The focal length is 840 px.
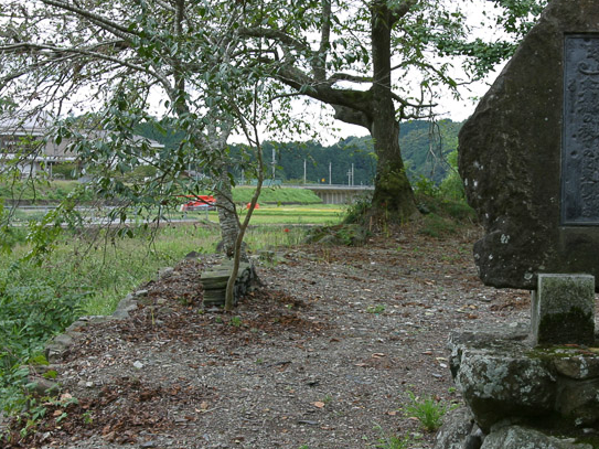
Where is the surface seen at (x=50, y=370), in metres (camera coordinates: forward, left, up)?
(6.96, 2.01, -1.19)

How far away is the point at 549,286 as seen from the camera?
3.14 m

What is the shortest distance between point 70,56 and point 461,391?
7.36m

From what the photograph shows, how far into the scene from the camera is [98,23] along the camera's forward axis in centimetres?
918

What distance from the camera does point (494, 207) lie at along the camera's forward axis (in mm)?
3283

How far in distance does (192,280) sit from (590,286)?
7686 mm

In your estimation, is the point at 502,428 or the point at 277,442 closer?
the point at 502,428

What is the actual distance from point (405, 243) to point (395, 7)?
415cm

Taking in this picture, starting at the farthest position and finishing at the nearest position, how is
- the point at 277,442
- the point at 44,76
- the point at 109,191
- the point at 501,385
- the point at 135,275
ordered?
1. the point at 135,275
2. the point at 44,76
3. the point at 109,191
4. the point at 277,442
5. the point at 501,385

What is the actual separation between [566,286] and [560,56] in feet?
2.93

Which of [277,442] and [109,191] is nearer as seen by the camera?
[277,442]

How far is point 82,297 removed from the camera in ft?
36.7

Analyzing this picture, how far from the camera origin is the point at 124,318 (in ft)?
29.2

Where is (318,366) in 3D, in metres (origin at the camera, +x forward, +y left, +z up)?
(7.44, -0.17, -1.27)

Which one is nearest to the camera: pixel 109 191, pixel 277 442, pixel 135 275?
pixel 277 442

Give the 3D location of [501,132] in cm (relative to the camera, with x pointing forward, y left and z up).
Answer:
(327, -79, 36)

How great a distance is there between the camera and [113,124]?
7.03 metres

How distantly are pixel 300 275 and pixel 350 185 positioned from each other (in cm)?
1472

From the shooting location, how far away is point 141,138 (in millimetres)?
7392

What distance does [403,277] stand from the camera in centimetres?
1209

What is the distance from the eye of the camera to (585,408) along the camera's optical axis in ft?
9.09

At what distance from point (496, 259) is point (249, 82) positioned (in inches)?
182

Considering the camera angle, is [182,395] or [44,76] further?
[44,76]
